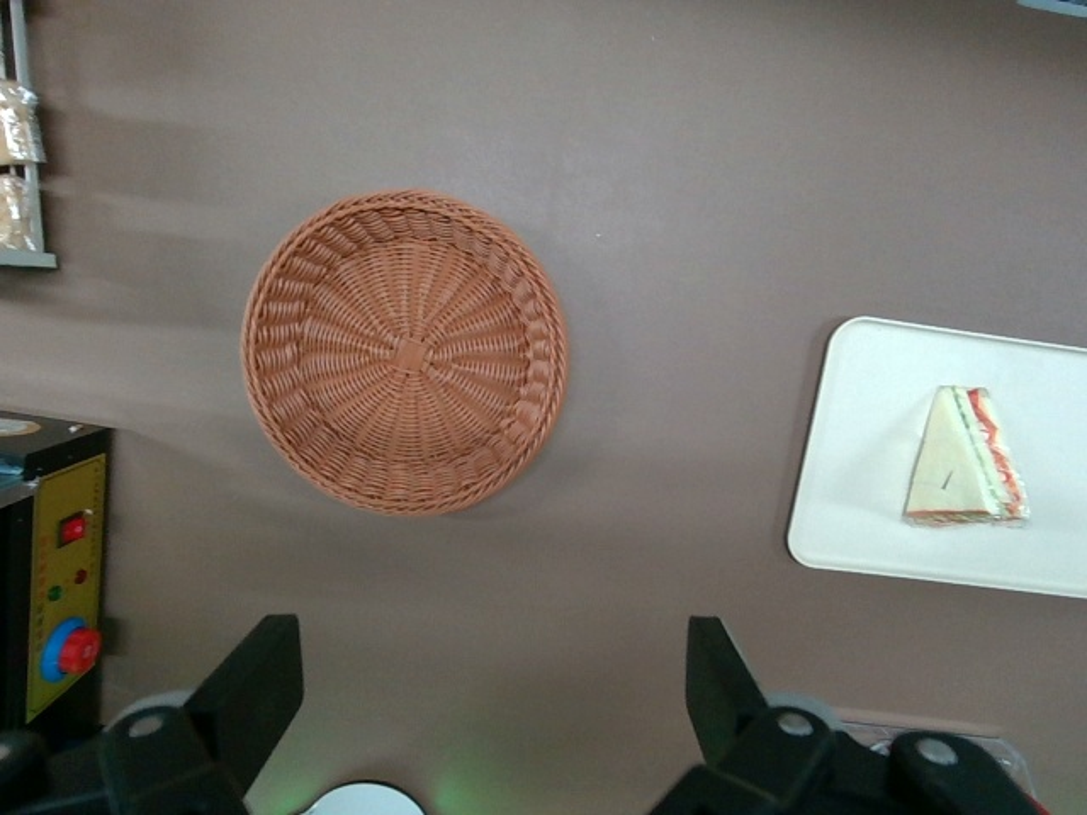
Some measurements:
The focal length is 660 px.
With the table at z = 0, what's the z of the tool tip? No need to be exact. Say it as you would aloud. Fifty centimetres
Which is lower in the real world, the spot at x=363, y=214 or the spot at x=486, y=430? The spot at x=486, y=430
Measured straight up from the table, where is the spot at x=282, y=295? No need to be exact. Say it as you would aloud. Four centimetres
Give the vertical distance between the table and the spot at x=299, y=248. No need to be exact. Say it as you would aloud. Five centimetres
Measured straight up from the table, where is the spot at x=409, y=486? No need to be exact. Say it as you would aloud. Three centimetres
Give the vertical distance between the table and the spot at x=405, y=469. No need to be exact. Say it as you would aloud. Two centimetres
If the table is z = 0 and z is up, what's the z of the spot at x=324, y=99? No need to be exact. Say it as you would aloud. Zero centimetres
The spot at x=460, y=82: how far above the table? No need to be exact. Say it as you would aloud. Zero centimetres
